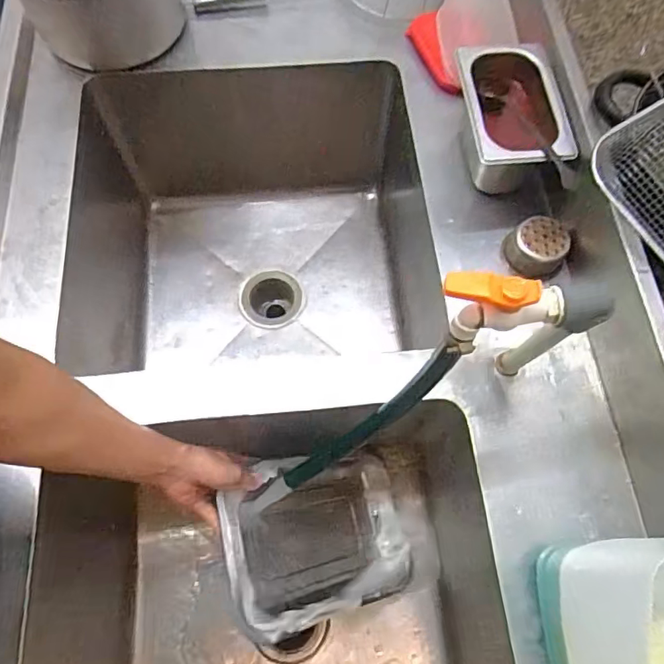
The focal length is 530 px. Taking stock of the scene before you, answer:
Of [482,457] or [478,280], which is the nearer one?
[478,280]

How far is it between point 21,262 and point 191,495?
0.35 metres

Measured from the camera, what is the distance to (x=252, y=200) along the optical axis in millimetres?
1035

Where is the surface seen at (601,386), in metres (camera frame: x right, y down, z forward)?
(0.302, 0.061, 0.593)

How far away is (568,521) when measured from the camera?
1.746ft

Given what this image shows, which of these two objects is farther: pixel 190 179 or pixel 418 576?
pixel 190 179

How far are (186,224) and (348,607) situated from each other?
2.353ft

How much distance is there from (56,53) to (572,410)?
831mm

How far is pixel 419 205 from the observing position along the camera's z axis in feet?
3.36

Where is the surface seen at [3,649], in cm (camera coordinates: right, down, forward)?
(-31.1, 30.0, 50.0)

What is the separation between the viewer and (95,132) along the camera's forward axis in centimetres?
86.9

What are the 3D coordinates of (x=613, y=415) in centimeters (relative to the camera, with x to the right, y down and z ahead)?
(30.8, 9.1, 57.8)

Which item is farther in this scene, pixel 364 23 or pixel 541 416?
pixel 364 23

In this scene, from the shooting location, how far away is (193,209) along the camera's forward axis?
102.3 cm

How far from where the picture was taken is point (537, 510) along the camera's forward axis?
1.765 feet

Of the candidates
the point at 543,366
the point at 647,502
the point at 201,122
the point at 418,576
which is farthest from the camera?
the point at 201,122

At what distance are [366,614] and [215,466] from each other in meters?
0.36

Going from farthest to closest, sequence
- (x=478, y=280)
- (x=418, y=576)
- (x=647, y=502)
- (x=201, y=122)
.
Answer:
(x=201, y=122) → (x=418, y=576) → (x=647, y=502) → (x=478, y=280)

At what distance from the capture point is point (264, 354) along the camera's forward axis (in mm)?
931

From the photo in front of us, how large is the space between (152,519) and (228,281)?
0.43 m

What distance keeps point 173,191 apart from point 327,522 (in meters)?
0.67

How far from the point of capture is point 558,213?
610 mm

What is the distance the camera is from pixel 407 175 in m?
1.02
